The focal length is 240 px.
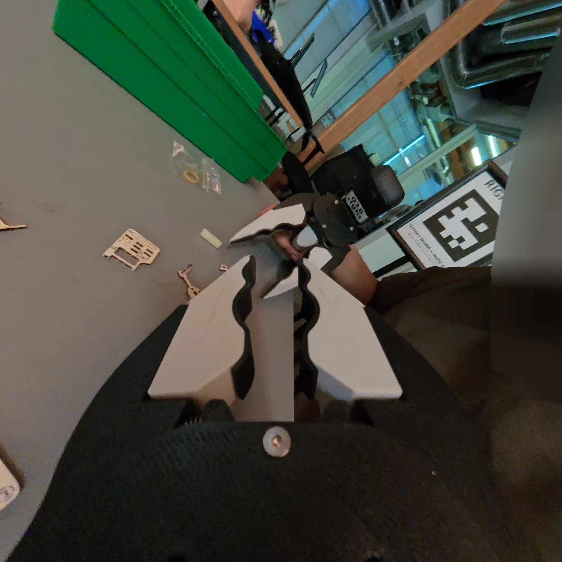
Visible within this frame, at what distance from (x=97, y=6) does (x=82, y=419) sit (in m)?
0.367

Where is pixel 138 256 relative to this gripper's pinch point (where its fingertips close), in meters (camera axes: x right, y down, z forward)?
(-0.113, -0.005, 0.035)

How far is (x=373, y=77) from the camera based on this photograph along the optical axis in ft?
15.305

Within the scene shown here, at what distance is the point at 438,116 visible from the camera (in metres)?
4.389

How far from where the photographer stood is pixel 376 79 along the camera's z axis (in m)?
4.672

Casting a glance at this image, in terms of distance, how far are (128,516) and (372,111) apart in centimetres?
292.8

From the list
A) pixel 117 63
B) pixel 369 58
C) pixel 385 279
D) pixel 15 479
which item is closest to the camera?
pixel 15 479

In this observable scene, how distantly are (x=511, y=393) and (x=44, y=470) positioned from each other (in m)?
0.331

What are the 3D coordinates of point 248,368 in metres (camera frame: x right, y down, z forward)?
(-0.010, 0.026, 0.070)

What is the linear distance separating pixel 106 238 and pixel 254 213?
0.261 meters

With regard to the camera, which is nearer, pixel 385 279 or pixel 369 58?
pixel 385 279

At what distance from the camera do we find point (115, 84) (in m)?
0.280

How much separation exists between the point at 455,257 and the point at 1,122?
2.849ft

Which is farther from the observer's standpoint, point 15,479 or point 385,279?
point 385,279

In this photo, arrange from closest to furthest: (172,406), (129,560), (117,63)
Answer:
(129,560), (172,406), (117,63)

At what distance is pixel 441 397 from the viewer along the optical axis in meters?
0.063

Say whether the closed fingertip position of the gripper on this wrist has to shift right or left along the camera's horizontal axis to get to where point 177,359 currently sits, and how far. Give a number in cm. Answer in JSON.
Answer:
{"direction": "left", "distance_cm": 3.2}

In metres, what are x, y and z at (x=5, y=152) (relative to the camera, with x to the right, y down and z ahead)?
(-0.178, -0.083, 0.152)

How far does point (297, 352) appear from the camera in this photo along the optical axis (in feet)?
1.196

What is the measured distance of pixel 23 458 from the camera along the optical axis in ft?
0.328

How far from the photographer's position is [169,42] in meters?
0.257

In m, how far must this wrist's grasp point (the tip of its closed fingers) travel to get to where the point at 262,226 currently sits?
0.128

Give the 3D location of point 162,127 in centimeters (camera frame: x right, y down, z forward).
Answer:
(-15.7, -20.4, 31.4)

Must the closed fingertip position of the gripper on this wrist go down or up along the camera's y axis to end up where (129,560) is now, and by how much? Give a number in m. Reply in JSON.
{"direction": "down", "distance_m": 0.058}

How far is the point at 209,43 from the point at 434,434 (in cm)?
59.1

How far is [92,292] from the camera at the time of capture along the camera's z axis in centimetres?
15.2

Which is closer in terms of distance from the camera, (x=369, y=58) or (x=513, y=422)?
(x=513, y=422)
